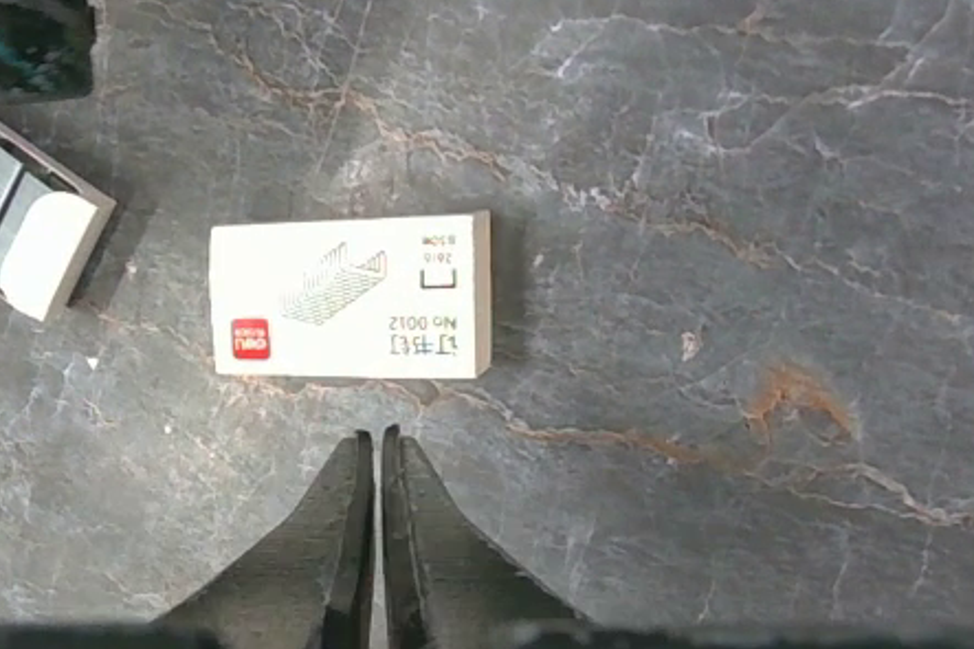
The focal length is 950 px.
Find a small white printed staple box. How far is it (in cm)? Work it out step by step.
Pixel: (348, 300)
Edges: (212, 304), (491, 294)
Apparent size = sqrt((491 - 212)^2 + (304 - 294)^2) = 279 px
Real size ≈ 5.6 cm
Depth = focal length * real size / apparent size = 950 * 5.6 / 279 = 19.1 cm
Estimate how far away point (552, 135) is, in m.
0.185
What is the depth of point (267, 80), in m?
0.204
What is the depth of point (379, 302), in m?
0.182
